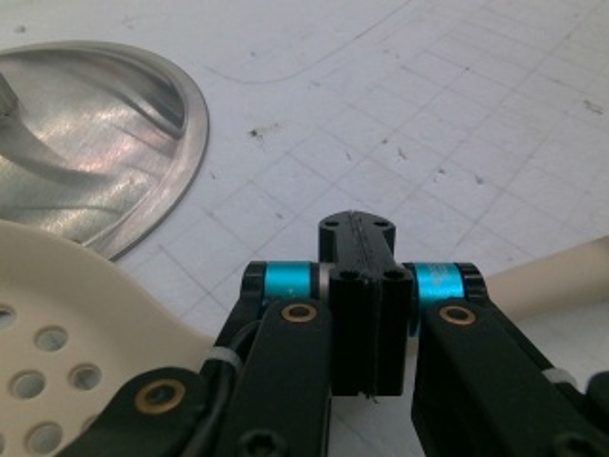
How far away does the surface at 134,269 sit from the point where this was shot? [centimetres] Around 13.1 cm.
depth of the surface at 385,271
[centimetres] Around 7.3 cm.
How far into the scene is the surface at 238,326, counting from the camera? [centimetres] Around 7.0 cm.
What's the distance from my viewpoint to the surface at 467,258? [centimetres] Around 13.2 cm.
